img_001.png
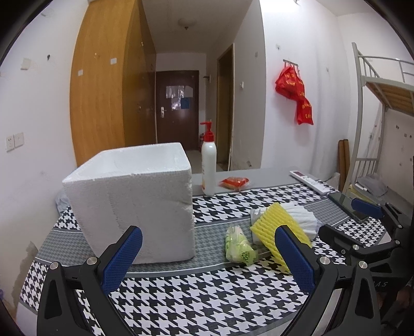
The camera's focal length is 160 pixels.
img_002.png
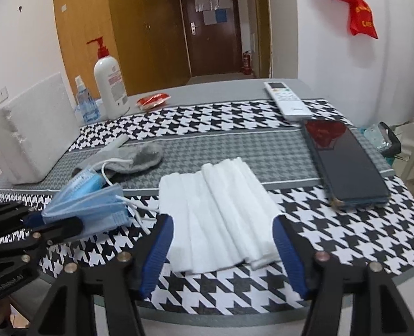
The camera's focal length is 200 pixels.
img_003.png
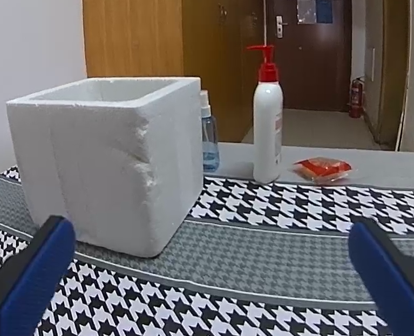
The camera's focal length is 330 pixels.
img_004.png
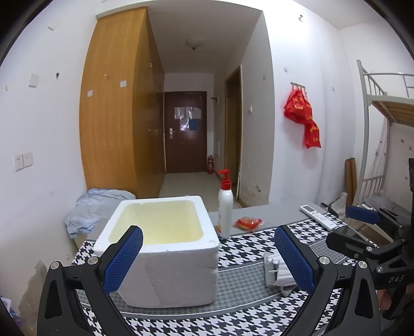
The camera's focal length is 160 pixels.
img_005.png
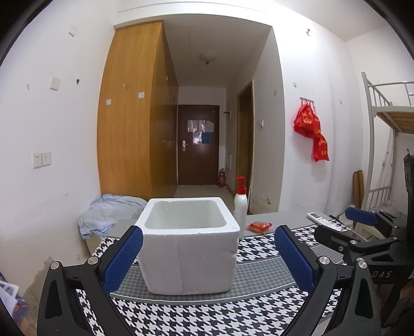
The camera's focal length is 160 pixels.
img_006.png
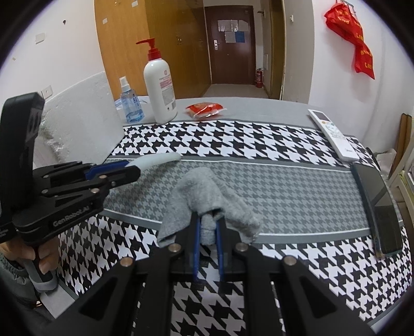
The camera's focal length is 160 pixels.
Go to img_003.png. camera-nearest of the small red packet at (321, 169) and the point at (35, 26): the small red packet at (321, 169)
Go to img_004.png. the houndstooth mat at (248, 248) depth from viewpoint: 39.8cm
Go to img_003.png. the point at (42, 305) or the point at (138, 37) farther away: the point at (138, 37)
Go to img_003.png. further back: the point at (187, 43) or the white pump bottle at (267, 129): the point at (187, 43)
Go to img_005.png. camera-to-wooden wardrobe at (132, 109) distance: 126.3cm
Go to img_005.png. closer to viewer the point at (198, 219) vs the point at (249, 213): the point at (198, 219)
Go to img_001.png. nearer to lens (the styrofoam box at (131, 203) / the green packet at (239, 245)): the styrofoam box
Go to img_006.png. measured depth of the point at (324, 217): 14.2cm
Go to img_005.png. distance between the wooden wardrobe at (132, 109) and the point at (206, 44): 153.0cm
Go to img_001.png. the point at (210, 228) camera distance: 31.9cm
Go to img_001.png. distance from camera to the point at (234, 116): 200.3cm
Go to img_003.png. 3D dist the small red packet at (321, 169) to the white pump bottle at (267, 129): 10.5cm
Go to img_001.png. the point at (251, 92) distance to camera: 147.1cm
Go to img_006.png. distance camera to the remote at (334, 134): 22.4cm
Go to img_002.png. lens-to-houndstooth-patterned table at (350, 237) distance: 12.6cm
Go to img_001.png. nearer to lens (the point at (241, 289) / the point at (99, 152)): the point at (241, 289)
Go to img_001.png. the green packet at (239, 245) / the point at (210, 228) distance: 10.5cm
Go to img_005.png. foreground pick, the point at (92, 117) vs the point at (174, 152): the point at (92, 117)
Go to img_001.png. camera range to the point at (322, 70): 117.8cm
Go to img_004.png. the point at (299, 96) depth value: 117.5cm
